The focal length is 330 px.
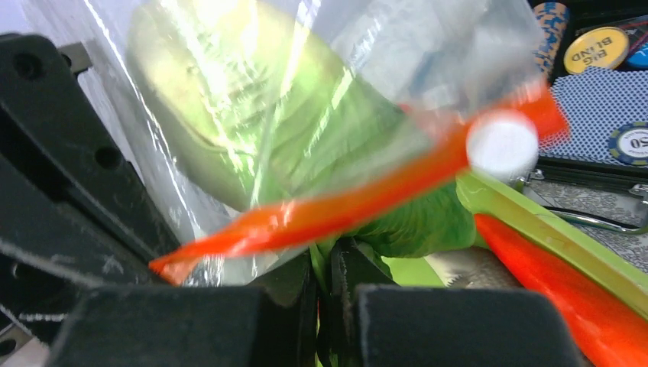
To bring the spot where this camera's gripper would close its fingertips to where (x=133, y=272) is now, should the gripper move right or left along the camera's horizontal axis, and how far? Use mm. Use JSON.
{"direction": "left", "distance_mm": 55}

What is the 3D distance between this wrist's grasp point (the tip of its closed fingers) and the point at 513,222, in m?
0.214

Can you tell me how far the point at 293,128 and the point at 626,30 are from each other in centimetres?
38.8

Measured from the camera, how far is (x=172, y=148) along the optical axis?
4.78 inches

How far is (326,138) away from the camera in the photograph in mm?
115

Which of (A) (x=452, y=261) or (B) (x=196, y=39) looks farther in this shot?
(A) (x=452, y=261)

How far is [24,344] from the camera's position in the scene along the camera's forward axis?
117mm

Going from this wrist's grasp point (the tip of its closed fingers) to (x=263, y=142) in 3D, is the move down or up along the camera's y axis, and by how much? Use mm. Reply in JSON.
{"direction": "up", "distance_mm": 34}

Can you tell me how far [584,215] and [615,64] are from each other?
151 mm

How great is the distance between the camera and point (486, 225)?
30.8cm

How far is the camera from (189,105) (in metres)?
0.116

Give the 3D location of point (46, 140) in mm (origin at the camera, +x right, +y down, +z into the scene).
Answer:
(-81, -14, 94)

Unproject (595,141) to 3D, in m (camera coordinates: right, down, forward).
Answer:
(0.238, -0.040, 0.290)

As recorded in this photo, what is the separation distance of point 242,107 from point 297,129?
2.1 cm

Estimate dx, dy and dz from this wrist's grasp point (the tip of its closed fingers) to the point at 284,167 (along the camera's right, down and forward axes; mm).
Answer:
(-14, -25, -36)

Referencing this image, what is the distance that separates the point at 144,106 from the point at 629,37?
0.423m

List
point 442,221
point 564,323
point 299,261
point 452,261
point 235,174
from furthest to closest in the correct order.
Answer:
point 452,261 > point 442,221 > point 235,174 > point 299,261 > point 564,323

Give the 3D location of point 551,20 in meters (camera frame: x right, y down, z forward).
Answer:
(0.235, -0.175, 0.342)

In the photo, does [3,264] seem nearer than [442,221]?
Yes

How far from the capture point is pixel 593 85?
308mm

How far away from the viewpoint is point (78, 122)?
10.2 centimetres

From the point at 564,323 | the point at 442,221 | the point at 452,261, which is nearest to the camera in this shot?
the point at 564,323

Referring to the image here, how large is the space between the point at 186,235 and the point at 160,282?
0.084ft

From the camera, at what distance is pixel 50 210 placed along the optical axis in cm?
9.1

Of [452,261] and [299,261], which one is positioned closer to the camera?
[299,261]

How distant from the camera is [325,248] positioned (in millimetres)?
106
